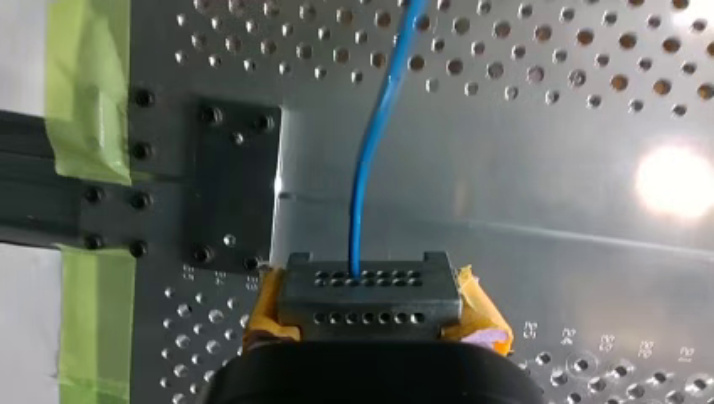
(1) Please estimate how far the dark screwed end plate at 228,184 lies from the spot at 127,180. (Unit: cm)
Solution: Roughly 6.5 cm
(2) So how far away from us is the dark screwed end plate at 228,184 in this picture, in cm?
Solution: Roughly 28.8 cm
(3) The spot at 137,147 is how far from the camera, in cm?
Solution: Roughly 29.4 cm
(4) Distance of the spot at 644,318 from the lens, in cm?
Solution: Roughly 26.7 cm
(5) Distance from camera to the spot at 398,19: does it exceed 60 cm? (Y/N)
Solution: N
